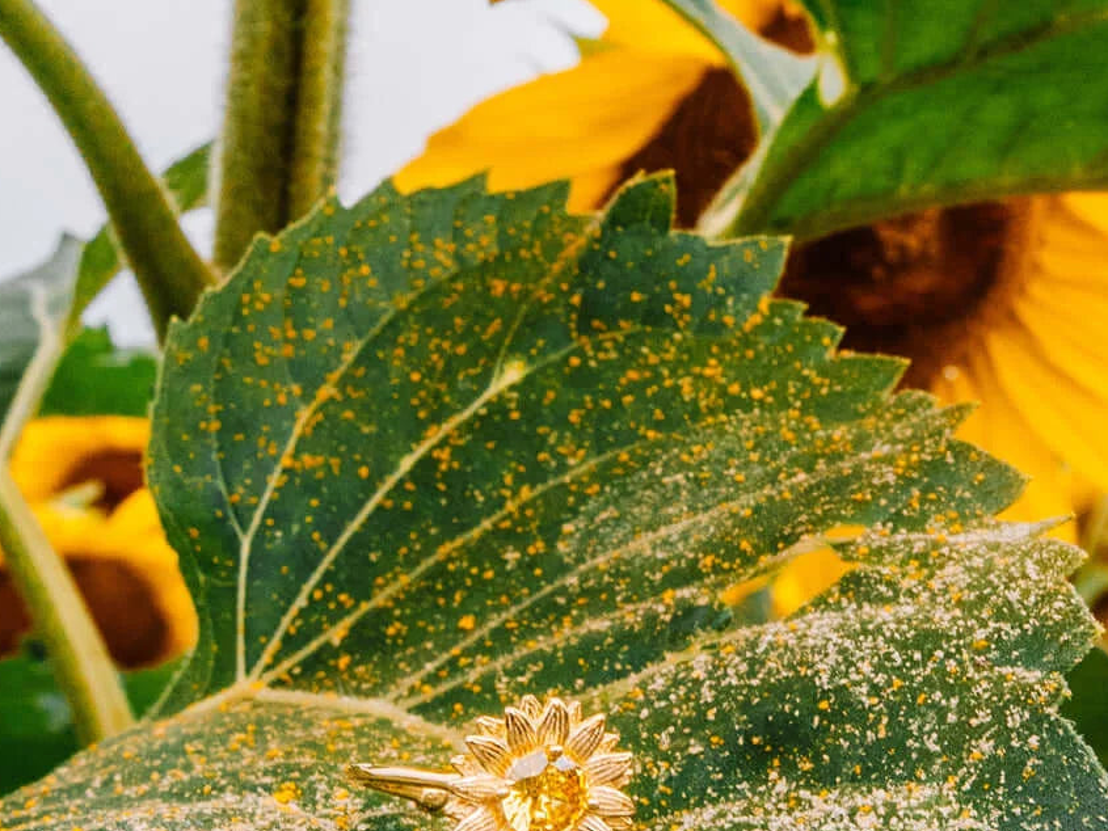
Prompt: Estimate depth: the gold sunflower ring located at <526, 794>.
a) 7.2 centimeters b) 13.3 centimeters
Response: b

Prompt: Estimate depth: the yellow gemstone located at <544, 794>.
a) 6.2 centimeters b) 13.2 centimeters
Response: b

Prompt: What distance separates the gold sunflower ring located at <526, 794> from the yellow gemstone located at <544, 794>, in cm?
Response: 0.2 centimeters.

